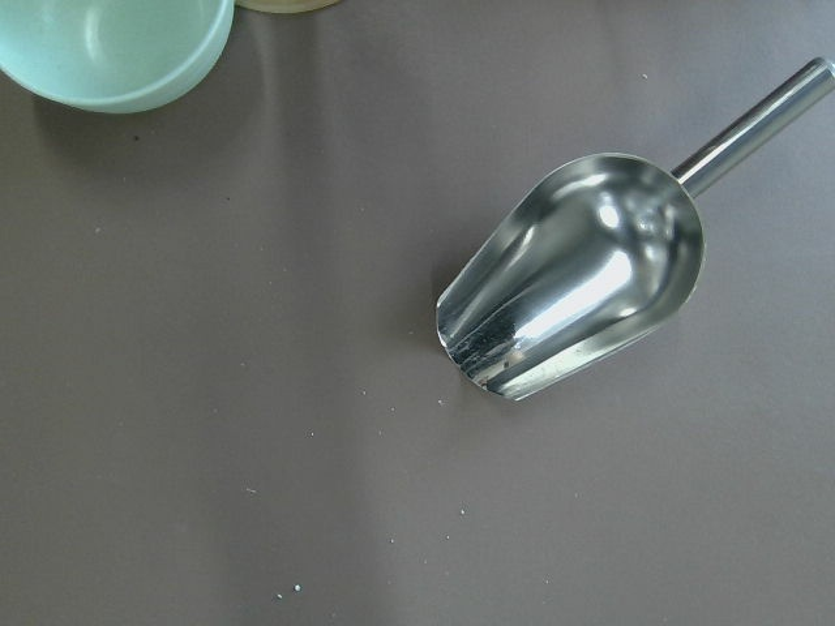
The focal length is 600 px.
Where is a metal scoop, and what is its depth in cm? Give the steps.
Pixel: (573, 275)
Endpoints: (592, 156), (698, 274)
Size in the image = sqrt((698 - 592)**2 + (274 - 156)**2) = 159 px
Actual size ~ 8.3 cm
Distance from the camera = focal length * actual size / size in the image = 600 * 8.3 / 159 = 31.3 cm
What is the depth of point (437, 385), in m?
0.347
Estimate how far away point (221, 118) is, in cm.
35.4
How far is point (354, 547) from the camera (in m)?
0.344
